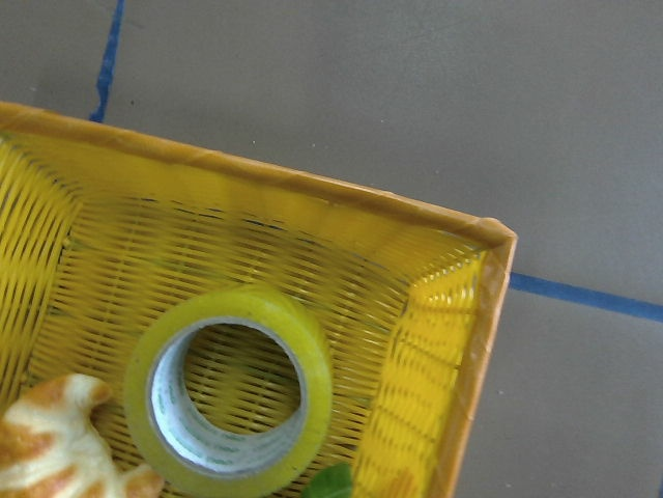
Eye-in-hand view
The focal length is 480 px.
Question: Point (x=484, y=364): more than 11 cm from the lens or not?
Answer: Yes

Question: I want the one farther from the camera, point (x=296, y=362) or point (x=577, y=239). Reply in plain English.
Answer: Point (x=577, y=239).

Question: Which of point (x=162, y=233) and point (x=424, y=439) is the camera farther from? Reply in plain English.
Answer: Point (x=162, y=233), I'd say.

